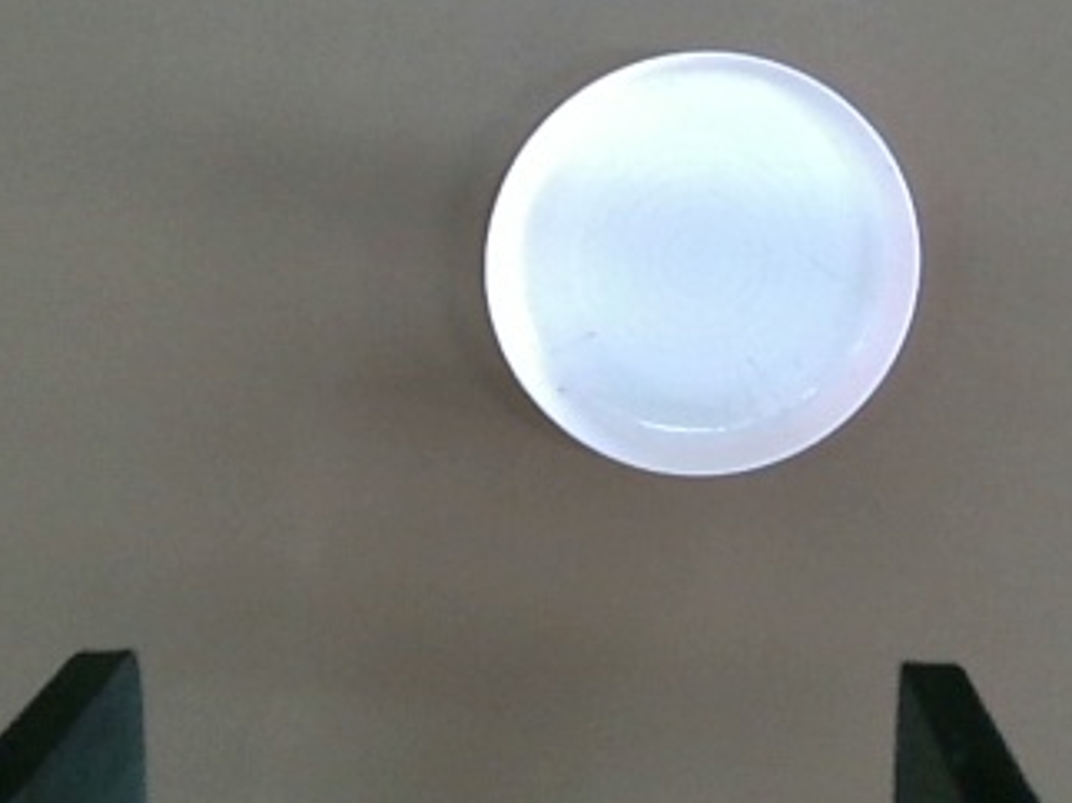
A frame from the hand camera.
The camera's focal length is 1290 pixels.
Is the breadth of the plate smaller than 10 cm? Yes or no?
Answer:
no
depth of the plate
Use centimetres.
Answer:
I'd say 56.5 cm.
